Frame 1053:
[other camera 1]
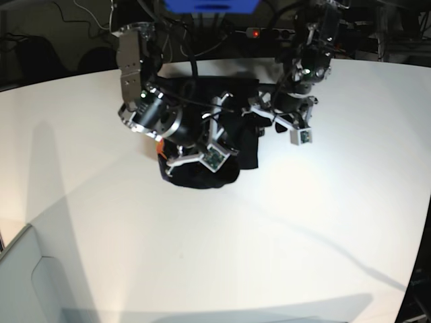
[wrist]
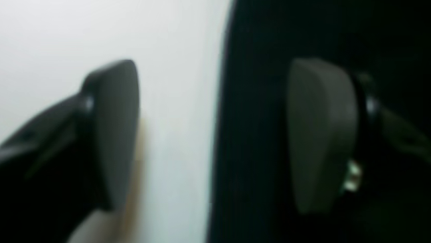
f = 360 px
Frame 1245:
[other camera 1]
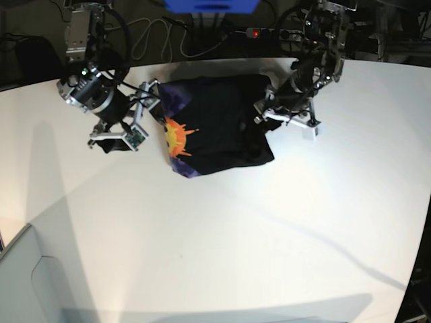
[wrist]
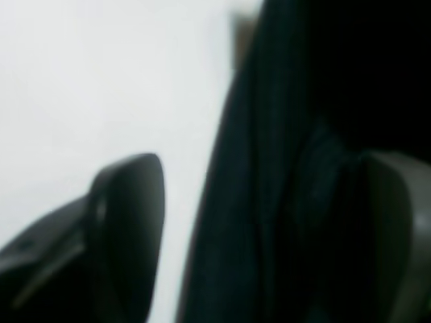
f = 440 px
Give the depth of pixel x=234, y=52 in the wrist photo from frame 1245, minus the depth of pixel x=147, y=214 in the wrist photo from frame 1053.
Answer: -2.2 cm
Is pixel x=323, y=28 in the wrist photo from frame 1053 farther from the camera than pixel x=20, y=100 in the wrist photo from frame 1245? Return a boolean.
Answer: true
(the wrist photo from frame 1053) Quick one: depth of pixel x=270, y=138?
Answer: 13.9 cm
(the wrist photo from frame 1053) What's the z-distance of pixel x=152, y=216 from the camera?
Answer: 14.3 cm
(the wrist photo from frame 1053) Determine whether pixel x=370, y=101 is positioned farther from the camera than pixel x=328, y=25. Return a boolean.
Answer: false
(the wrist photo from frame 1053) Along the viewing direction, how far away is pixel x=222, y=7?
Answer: 14.7 cm
